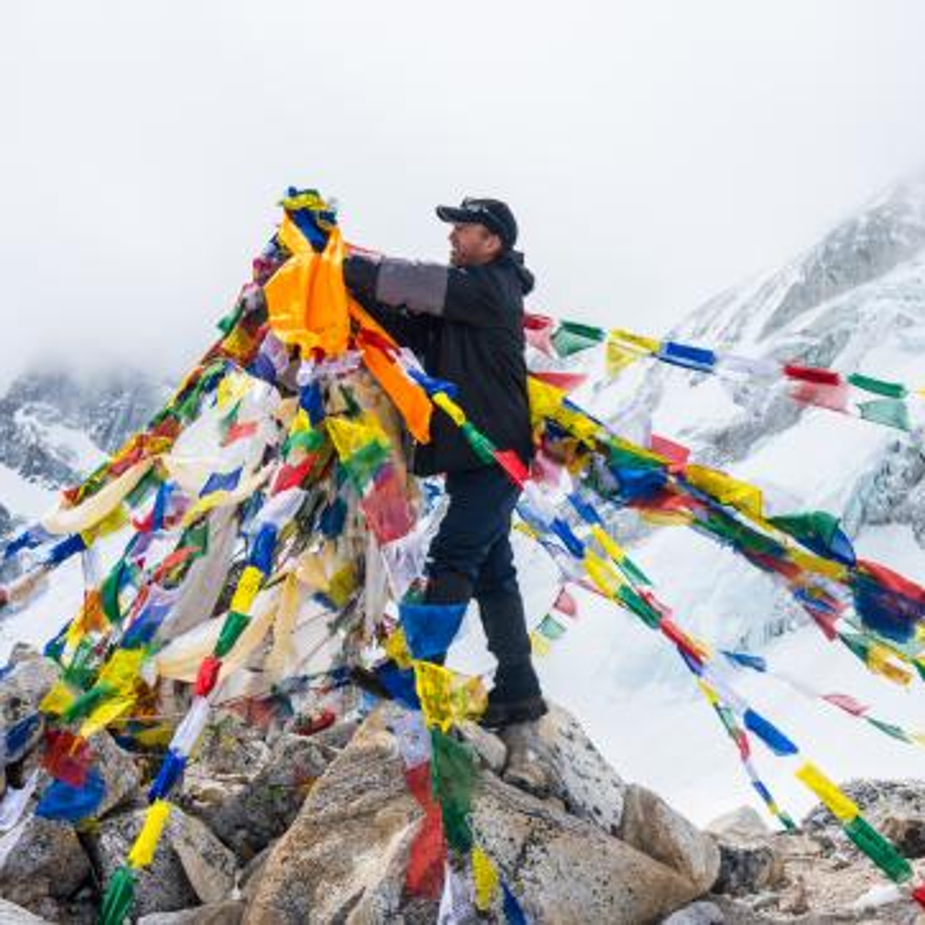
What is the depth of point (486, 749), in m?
5.71
